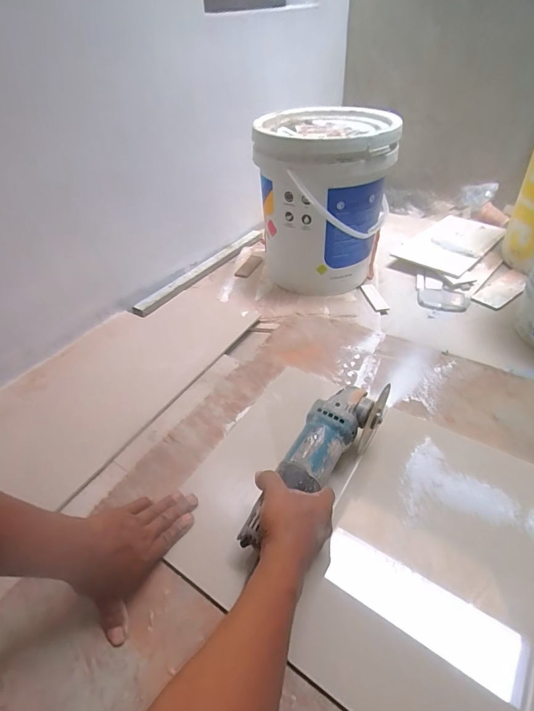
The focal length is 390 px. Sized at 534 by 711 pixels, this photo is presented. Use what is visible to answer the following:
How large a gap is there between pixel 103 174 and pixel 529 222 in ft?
3.103

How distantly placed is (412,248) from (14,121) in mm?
877

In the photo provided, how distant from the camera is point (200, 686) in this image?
0.813 feet

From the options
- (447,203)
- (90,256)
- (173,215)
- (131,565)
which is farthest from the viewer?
(447,203)

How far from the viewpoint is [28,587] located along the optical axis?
470 millimetres

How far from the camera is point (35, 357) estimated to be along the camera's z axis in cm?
75.8

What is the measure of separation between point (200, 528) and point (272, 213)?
2.074 ft

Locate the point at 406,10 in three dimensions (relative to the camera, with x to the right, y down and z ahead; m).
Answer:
(0.427, -1.059, 1.186)

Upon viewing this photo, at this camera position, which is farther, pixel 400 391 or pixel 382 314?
pixel 382 314

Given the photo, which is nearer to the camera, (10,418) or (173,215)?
(10,418)

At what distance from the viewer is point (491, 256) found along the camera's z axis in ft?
3.285

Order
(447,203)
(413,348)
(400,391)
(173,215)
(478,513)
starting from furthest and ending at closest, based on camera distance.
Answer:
(447,203) > (173,215) > (413,348) > (400,391) > (478,513)

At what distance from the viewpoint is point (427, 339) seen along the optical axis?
804 mm

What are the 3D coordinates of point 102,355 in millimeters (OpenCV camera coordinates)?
(-339, 1, 797)

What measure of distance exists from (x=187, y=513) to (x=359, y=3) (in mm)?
1547

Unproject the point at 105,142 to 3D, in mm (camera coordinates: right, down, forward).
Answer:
(-289, -382, 694)

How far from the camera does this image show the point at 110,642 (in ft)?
1.381

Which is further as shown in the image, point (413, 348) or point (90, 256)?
point (90, 256)

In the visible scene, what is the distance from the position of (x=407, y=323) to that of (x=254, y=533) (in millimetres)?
590

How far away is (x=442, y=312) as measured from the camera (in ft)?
2.807

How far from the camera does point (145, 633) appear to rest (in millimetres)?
428

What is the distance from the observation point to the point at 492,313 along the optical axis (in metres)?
0.837

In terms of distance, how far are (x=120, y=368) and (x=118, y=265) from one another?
0.814 ft
